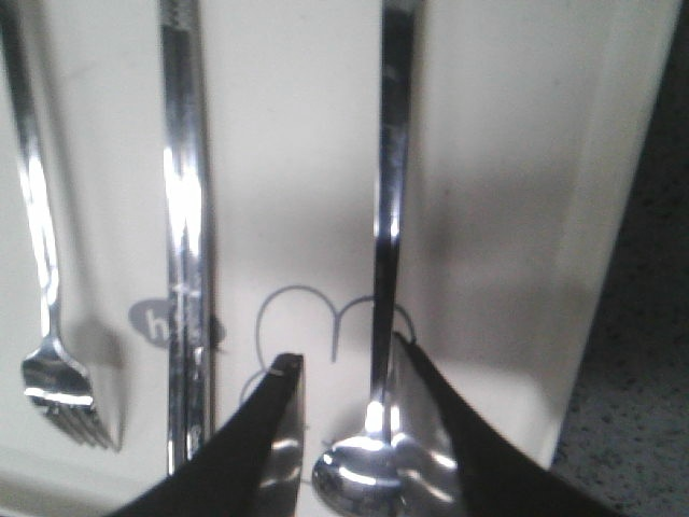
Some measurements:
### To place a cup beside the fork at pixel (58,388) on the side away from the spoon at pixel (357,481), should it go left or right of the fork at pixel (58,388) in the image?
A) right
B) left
B)

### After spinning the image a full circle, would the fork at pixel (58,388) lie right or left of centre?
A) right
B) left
B)

